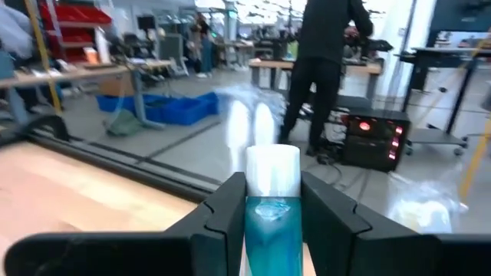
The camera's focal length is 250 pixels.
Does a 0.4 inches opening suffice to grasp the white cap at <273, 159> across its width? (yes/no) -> No.
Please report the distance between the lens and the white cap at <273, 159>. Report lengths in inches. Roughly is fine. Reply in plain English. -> Along the camera's viewing axis, the white cap at <273, 159> is 4 inches out.
